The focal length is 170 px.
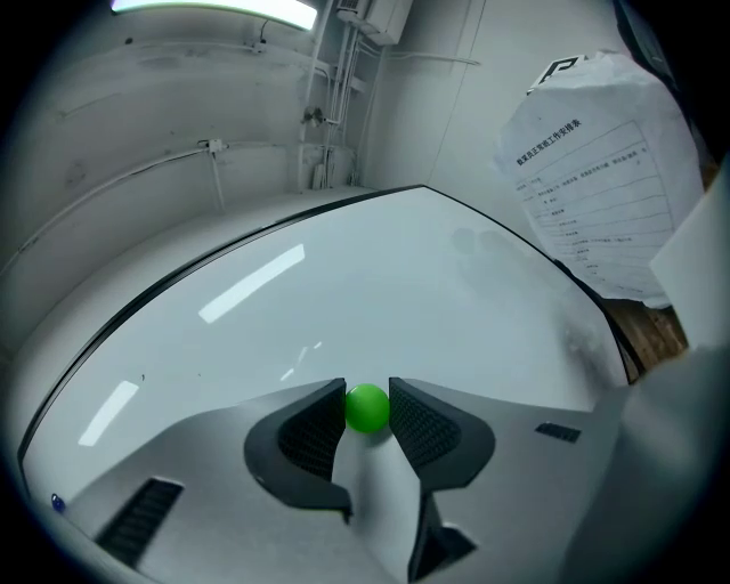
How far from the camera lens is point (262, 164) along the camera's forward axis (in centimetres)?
132.8

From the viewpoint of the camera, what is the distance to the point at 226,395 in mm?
84

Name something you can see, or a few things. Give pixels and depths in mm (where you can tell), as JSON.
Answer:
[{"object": "printed sheet", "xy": [598, 195]}, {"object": "magnet", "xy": [366, 407], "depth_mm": 100}]

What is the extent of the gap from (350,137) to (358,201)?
8.308 ft

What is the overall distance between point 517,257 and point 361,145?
108.95 inches

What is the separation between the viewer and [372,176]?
2363 millimetres

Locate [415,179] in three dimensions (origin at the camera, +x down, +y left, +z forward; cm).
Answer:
(-151.2, -65.5, 204.1)

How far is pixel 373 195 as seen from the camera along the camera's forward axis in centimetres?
38.3

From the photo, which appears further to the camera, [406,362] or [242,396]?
[406,362]

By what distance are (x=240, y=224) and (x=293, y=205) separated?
571 mm

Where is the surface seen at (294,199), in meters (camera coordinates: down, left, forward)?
(-0.985, 0.773, 1.625)

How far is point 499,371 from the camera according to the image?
13.2cm

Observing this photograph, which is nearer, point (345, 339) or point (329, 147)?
point (345, 339)

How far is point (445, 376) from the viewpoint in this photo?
120 millimetres

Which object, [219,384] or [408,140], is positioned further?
[408,140]

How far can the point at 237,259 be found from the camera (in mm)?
165

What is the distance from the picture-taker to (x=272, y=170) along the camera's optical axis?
144.7 centimetres

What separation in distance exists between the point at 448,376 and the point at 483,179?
92.85 inches
